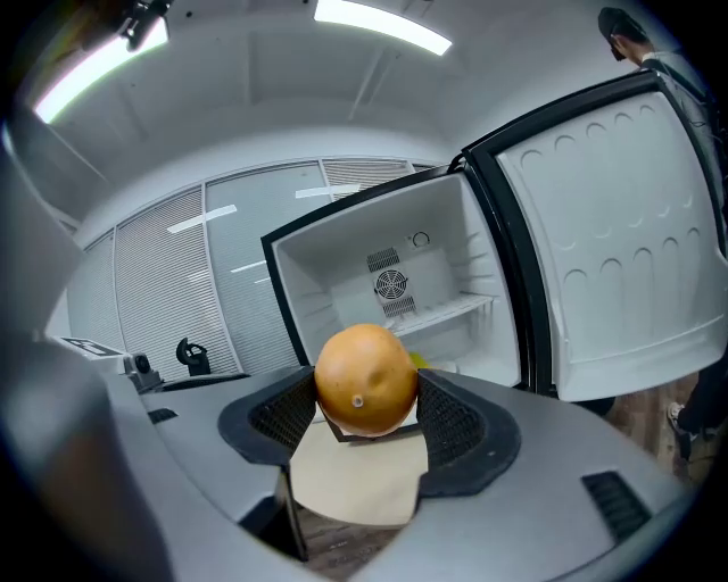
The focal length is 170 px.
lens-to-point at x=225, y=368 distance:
97 cm
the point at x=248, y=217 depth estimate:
115 cm
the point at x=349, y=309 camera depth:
49 cm
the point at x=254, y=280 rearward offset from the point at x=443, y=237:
71 cm
